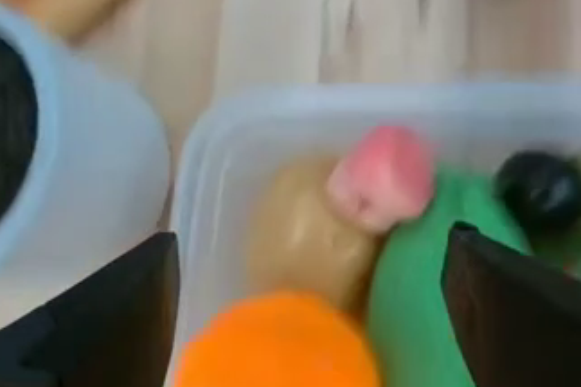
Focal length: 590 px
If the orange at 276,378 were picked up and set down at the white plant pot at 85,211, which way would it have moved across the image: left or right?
left
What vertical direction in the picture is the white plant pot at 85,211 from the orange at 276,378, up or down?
up
